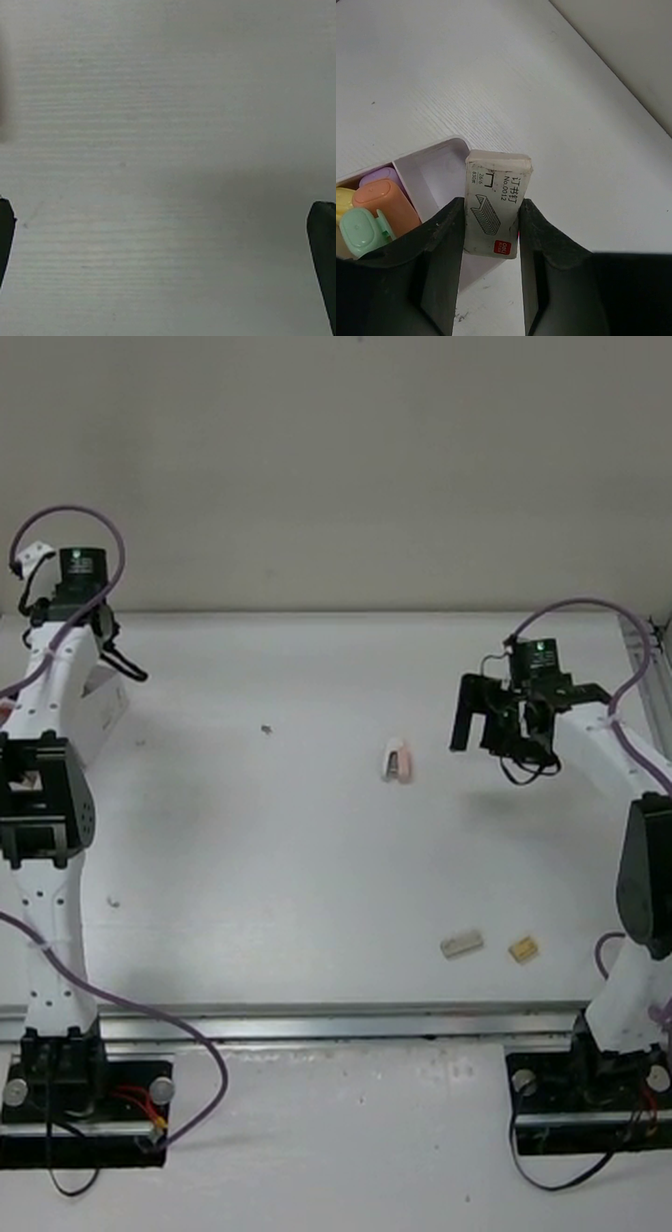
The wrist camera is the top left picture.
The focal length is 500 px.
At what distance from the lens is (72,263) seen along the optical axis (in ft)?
0.84

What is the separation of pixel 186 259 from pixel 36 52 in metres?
0.12

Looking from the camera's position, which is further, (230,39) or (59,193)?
(59,193)

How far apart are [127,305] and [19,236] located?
0.216 ft

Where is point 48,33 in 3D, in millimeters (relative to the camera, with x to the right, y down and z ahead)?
(-54, -61, 223)

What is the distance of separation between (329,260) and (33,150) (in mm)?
157

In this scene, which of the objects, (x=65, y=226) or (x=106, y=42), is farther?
(x=65, y=226)

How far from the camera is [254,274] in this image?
0.24 meters

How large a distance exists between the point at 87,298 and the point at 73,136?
0.09m

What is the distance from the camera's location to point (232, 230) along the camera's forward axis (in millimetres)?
234

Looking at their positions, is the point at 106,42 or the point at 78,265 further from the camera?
the point at 78,265

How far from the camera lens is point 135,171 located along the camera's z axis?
23.5 cm

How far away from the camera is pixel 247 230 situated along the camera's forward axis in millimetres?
233

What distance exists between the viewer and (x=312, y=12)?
199 millimetres

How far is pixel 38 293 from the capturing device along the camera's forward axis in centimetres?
26.6

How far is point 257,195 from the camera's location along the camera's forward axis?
22.7 centimetres

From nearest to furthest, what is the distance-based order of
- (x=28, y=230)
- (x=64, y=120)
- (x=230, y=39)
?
(x=230, y=39) → (x=64, y=120) → (x=28, y=230)

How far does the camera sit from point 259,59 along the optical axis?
209 millimetres

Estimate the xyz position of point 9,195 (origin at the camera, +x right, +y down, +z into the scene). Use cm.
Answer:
(-8.0, 1.4, 25.2)

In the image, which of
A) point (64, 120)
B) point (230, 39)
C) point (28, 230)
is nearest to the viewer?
point (230, 39)

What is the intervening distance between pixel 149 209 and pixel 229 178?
0.135 ft

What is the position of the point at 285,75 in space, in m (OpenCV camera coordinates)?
(0.049, -0.039, 0.209)

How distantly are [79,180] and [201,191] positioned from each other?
0.194ft
